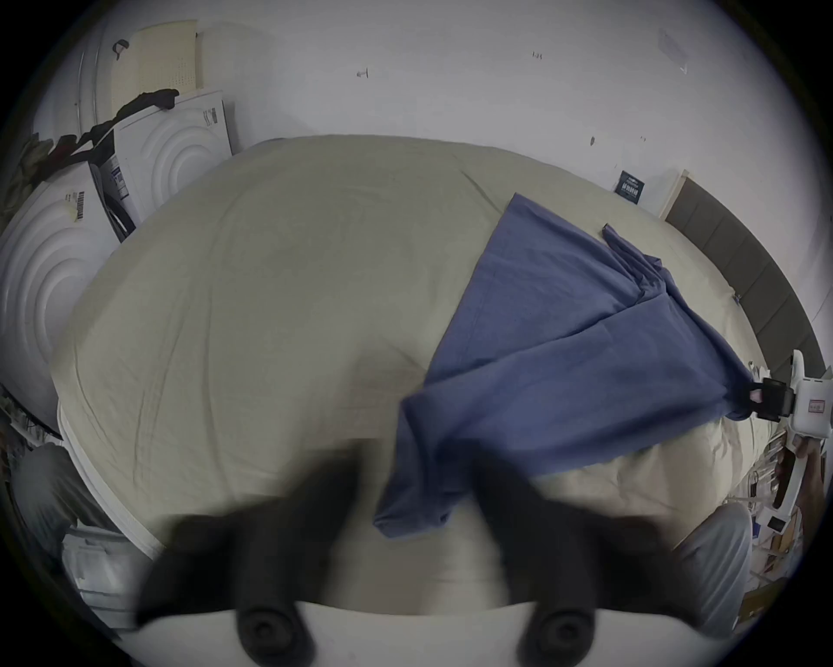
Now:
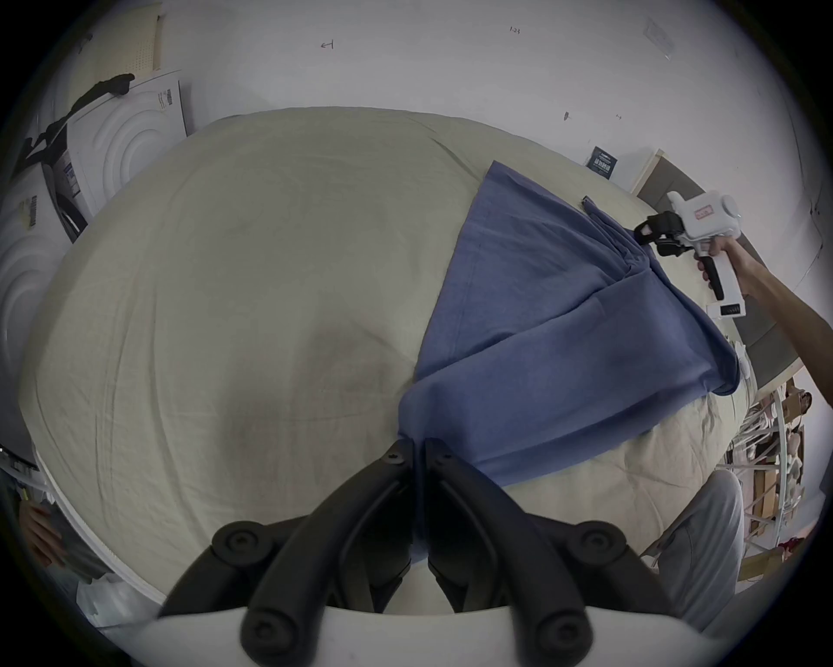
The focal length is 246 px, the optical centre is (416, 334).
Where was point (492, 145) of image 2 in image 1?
[517, 176]
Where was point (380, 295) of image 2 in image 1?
[402, 315]
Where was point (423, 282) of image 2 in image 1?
[439, 305]
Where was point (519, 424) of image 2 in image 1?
[512, 430]
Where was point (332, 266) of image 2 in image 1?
[364, 289]
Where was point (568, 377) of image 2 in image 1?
[564, 393]
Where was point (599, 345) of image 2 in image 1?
[599, 367]
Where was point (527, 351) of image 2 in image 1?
[524, 368]
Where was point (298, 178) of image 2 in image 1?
[337, 209]
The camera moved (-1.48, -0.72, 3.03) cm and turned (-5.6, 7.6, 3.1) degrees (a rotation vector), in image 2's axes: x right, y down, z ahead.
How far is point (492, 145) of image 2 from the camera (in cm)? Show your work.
In image 1: (517, 176)
Lens distortion: too large to triangulate
Depth ≈ 44.9 cm
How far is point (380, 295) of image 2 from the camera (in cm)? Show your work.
In image 1: (402, 315)
Lens distortion: small
Without the rotation = (402, 315) rotated by (5.6, -7.6, -3.1) degrees = (367, 292)
Parallax in x = 367 − 380 = -13 px
Pixels from centre = 367 − 416 = -49 px
Depth = (focal length × move right − pixels from centre × move ahead) ÷ parallax = (246 × (-1.48) − (-49) × 3.03) ÷ (-13) = (-364.08 − (-148.47)) ÷ (-13) = -215.61 ÷ (-13) = 16.6 cm
